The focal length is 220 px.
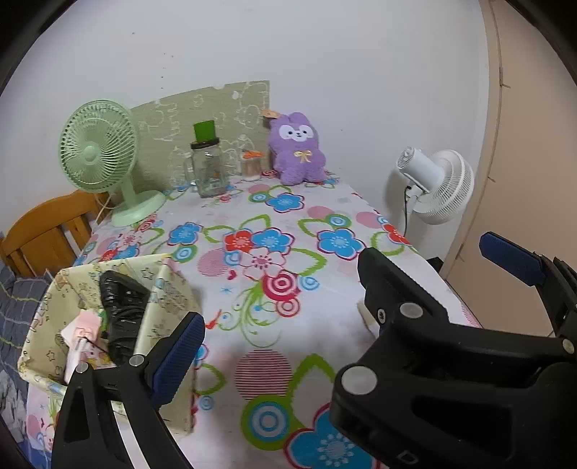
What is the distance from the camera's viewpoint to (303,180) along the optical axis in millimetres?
552

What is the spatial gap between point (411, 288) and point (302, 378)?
17.1 centimetres

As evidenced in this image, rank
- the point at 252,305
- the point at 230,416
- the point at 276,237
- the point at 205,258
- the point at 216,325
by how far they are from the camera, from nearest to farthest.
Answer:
the point at 230,416 < the point at 216,325 < the point at 252,305 < the point at 205,258 < the point at 276,237

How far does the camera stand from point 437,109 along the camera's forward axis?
0.61 meters

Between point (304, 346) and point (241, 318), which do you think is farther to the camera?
point (241, 318)

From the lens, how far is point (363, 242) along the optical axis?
353mm

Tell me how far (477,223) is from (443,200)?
61.5 cm

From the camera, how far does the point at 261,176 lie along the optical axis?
1.965 feet

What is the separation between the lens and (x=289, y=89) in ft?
1.67

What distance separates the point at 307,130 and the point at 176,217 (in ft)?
1.29

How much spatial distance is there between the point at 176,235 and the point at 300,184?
1.065 ft

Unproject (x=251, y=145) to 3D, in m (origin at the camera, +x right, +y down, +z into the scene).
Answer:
(-0.115, -0.313, 0.590)

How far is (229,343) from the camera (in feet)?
0.73

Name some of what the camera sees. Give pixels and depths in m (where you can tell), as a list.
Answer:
- glass jar (209, 169)
- black roll (123, 310): 0.152 m
- green desk fan (99, 151)
- small orange-capped bottle (251, 166): 0.552 m
- pale patterned fabric basket (170, 289): 0.175 m
- purple plush bunny (298, 148): 0.510 m

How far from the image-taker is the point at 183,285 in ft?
0.67

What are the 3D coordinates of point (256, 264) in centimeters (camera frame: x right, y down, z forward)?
(-4.9, 1.8, 31.7)

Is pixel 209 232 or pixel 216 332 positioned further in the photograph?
pixel 209 232

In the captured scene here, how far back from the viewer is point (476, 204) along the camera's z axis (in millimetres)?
853
